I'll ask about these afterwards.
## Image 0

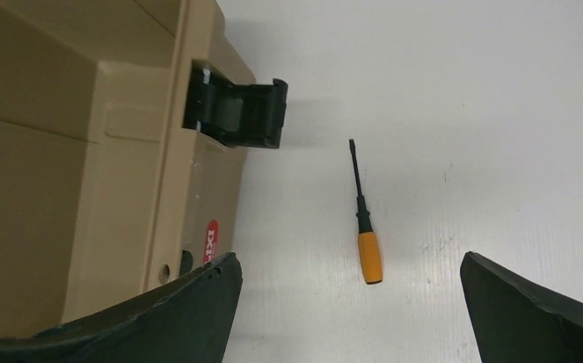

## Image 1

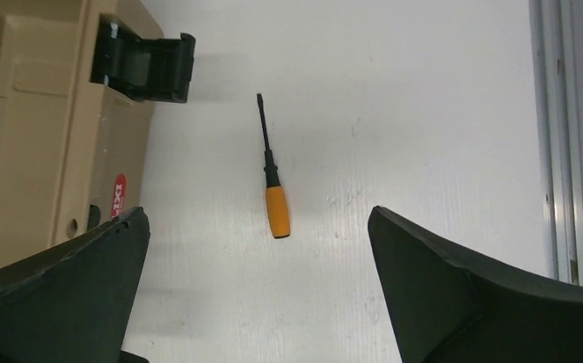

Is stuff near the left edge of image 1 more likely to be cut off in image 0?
no

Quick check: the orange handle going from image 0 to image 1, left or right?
left

